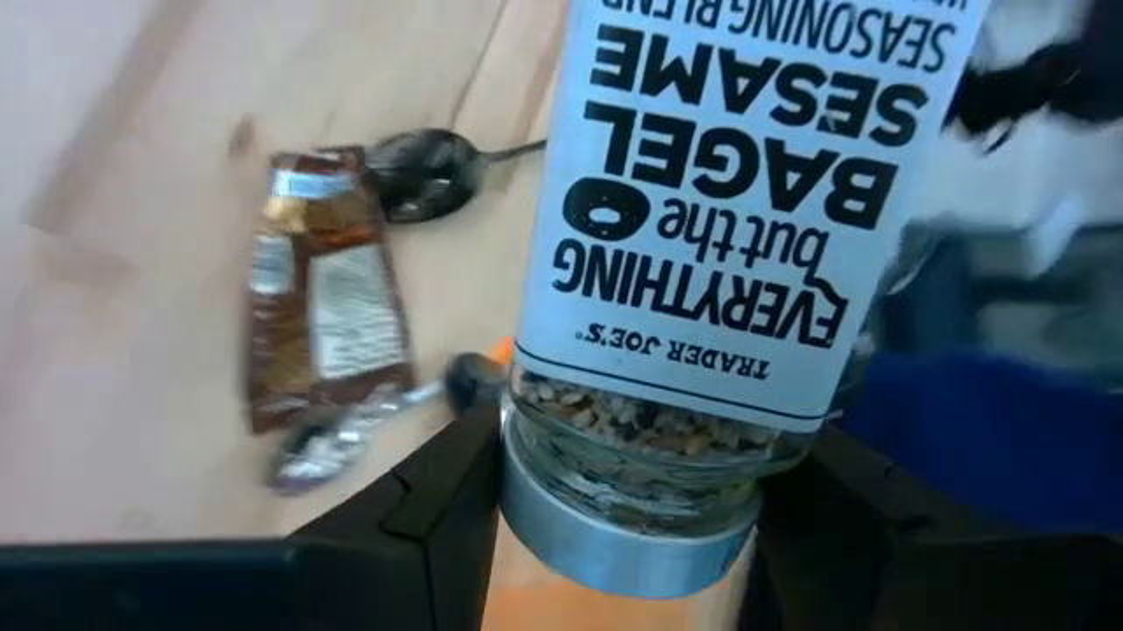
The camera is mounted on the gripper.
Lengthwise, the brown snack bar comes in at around 5 inches.
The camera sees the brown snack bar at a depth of 10 inches.
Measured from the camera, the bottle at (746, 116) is 2 inches away.
